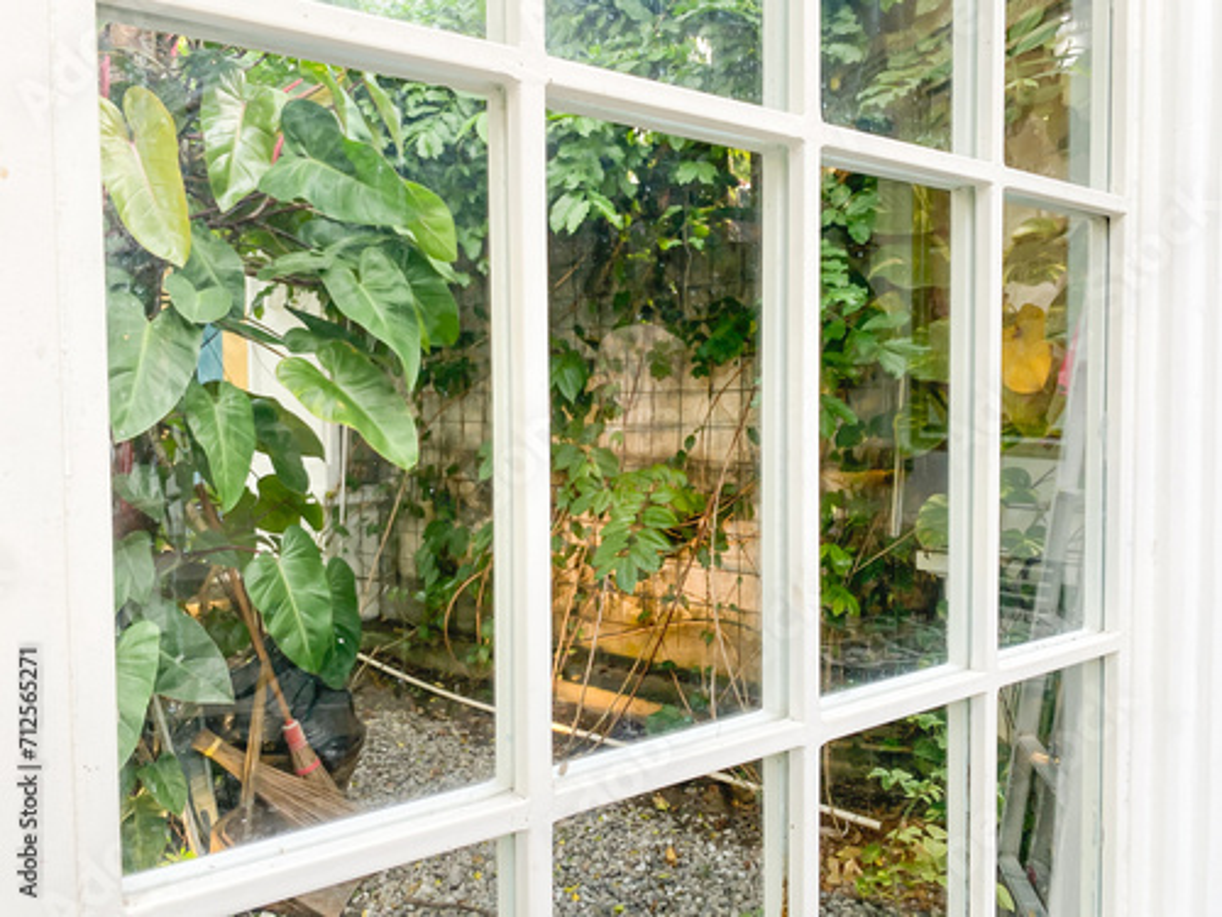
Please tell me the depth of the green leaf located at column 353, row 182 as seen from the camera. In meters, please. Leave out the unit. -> 1.75
